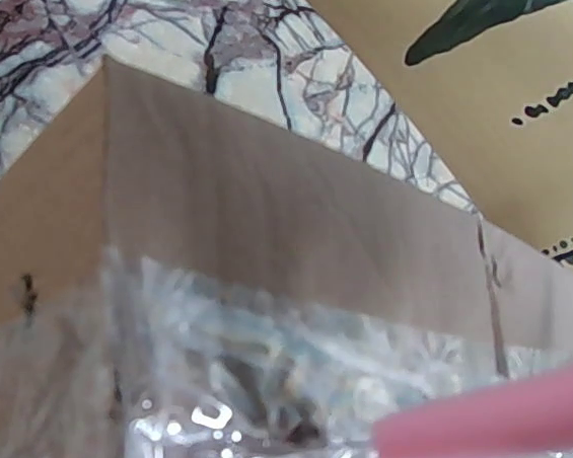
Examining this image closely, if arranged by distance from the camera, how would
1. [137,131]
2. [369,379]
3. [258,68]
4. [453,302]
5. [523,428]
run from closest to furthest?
1. [523,428]
2. [137,131]
3. [369,379]
4. [453,302]
5. [258,68]

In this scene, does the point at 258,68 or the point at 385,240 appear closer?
the point at 385,240

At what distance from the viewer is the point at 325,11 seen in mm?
582

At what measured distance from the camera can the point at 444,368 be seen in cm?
14.8

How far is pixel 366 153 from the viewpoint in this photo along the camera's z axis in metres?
0.49

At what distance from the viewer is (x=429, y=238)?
0.16 metres

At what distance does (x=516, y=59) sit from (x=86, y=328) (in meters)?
0.54

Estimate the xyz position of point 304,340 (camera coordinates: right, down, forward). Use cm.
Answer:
(0.4, 1.9, 11.8)

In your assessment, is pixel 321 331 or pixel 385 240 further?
pixel 385 240

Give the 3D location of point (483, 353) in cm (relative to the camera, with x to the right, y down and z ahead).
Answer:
(5.1, 3.0, 16.3)

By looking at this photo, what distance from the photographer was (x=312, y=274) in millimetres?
124

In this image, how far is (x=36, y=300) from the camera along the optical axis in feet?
0.36

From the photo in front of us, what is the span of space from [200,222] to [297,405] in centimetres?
3.5

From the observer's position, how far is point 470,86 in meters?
0.59

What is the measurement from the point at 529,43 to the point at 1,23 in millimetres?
431

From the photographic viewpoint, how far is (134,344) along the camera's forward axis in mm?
94

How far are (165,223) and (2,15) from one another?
0.26 m

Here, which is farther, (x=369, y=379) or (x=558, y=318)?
(x=558, y=318)

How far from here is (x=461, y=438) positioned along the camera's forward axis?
86 millimetres

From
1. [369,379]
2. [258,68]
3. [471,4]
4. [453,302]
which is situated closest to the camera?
[369,379]

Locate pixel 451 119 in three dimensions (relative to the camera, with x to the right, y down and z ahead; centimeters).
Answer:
(15.8, -9.9, 61.2)

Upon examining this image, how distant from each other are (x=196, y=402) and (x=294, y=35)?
0.42 m
